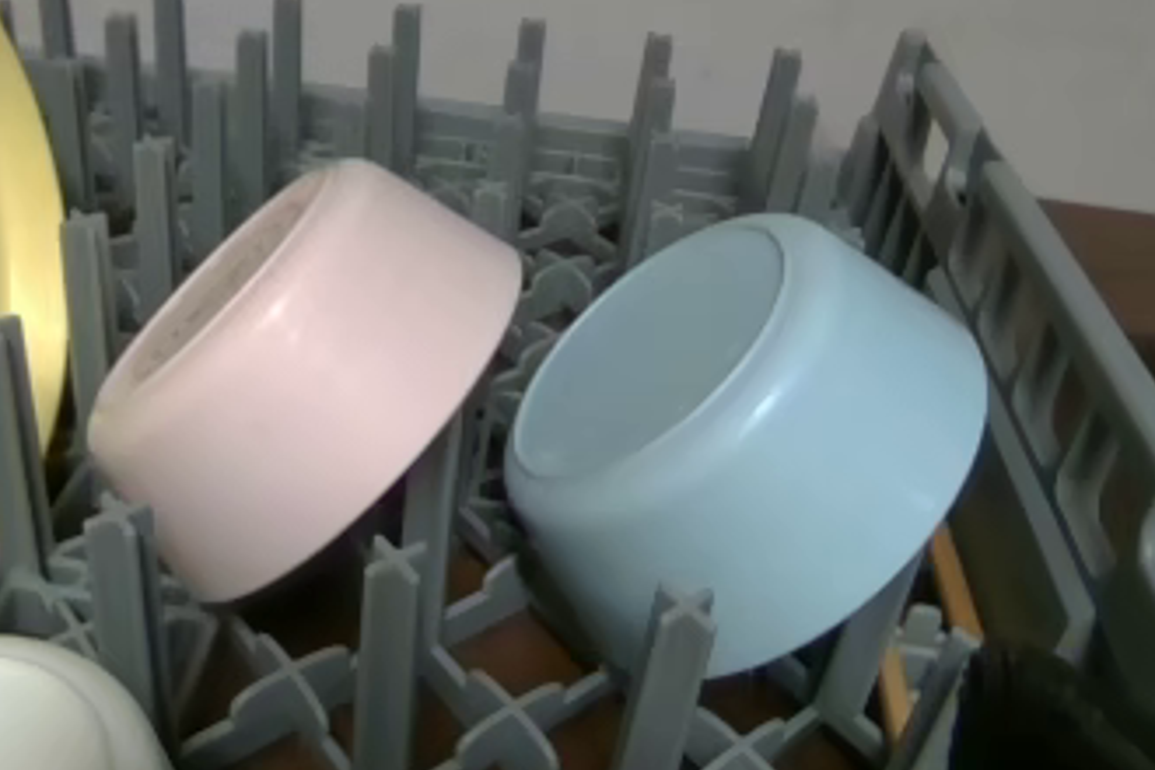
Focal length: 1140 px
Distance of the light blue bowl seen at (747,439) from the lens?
The depth is 22.7 centimeters.
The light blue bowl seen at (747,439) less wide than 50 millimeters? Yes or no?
no
